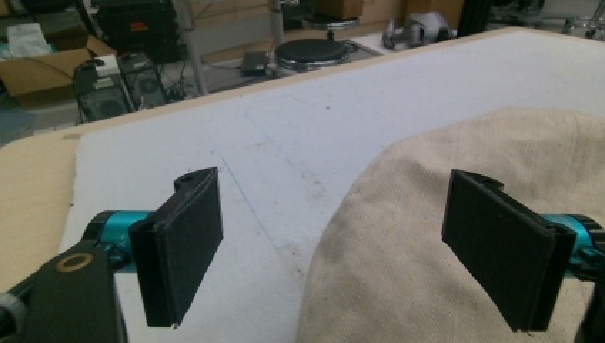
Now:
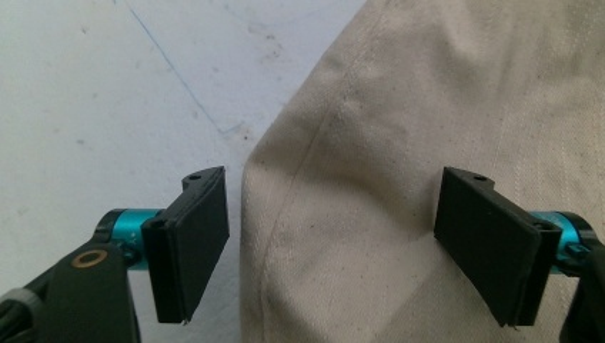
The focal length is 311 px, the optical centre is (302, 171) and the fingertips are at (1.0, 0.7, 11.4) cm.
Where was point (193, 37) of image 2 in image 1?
[262, 179]
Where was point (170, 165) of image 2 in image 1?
[236, 268]
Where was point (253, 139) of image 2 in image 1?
[299, 254]
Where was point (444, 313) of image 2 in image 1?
out of view
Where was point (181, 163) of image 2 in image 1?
[244, 268]
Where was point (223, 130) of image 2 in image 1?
[277, 246]
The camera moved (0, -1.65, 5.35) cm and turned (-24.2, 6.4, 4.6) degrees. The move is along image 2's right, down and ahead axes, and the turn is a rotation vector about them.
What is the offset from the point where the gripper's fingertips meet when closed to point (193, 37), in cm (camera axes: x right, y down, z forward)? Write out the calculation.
In image 1: (262, 179)
Lens distortion: small
Without the rotation = (262, 179) rotated by (24.2, -6.4, -4.6) degrees = (216, 45)
Parallax in x = 216 - 193 = 23 px
Pixels from centre = 216 - 302 = -86 px
Depth = (focal length * move right - pixels from centre * move ahead) / parallax = (311 * 0 - (-86) * 5.35) / 23 = (0 - (-460.1)) / 23 = 460.1 / 23 = 20.0 cm
Right of the camera = (x - centre x) * depth / focal length = (193 - 302) * 20.0 / 311 = -7.0 cm
Down from the camera = (y - centre y) * depth / focal length = (37 - 171) * 20.0 / 311 = -8.6 cm
From the fingertips = (right, down, depth) - fingertips = (-7.0, -8.6, 20.0) - (1.0, 0.7, 11.4) = (-8.0, -9.3, 8.6) cm
Would closing now pinch that exact spot? no
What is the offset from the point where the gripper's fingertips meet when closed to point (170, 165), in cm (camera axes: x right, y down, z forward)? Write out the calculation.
In image 1: (236, 268)
Lens distortion: small
Without the rotation = (236, 268) rotated by (24.2, -6.4, -4.6) degrees = (205, 141)
Parallax in x = 205 - 170 = 35 px
Pixels from centre = 205 - 302 = -97 px
Depth = (focal length * move right - pixels from centre * move ahead) / parallax = (311 * 0 - (-97) * 5.35) / 35 = (0 - (-518.95)) / 35 = 518.95 / 35 = 14.8 cm
Right of the camera = (x - centre x) * depth / focal length = (170 - 302) * 14.8 / 311 = -6.3 cm
Down from the camera = (y - centre y) * depth / focal length = (165 - 171) * 14.8 / 311 = -0.3 cm
From the fingertips = (right, down, depth) - fingertips = (-6.3, -0.3, 14.8) - (1.0, 0.7, 11.4) = (-7.3, -1.0, 3.4) cm
Would closing now pinch that exact spot? no
